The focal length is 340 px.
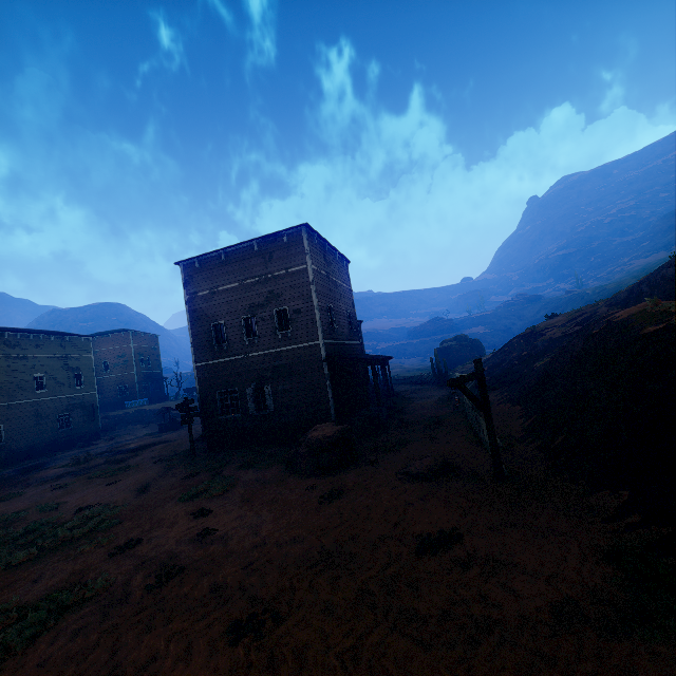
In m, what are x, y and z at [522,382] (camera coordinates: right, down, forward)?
(9.23, 2.25, 16.92)

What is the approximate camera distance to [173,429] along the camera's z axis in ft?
110

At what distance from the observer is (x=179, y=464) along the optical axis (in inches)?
660

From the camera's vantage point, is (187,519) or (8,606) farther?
(187,519)

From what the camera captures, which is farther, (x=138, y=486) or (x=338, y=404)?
(x=338, y=404)

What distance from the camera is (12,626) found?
6.18 meters

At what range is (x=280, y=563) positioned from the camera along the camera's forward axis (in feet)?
22.0

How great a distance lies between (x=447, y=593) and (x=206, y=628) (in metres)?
3.79

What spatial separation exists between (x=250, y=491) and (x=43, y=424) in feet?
101

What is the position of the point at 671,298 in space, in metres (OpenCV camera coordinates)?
(18.55, -2.20, 18.81)

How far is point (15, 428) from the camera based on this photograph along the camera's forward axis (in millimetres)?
28344

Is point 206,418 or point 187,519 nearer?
point 187,519

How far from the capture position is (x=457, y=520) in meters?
6.93

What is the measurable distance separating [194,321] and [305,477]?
1212 cm

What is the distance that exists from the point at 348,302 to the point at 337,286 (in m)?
2.07

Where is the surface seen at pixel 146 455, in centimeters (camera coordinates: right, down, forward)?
(-1209, 743, 2131)

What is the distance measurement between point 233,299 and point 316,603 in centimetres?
1580

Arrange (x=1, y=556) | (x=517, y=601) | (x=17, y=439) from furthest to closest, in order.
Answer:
(x=17, y=439) → (x=1, y=556) → (x=517, y=601)

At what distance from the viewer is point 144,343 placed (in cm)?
5262

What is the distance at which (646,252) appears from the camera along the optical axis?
3066 inches

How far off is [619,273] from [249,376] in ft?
299

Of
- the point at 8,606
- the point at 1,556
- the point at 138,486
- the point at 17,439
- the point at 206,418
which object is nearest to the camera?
the point at 8,606

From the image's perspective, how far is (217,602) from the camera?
5855 mm
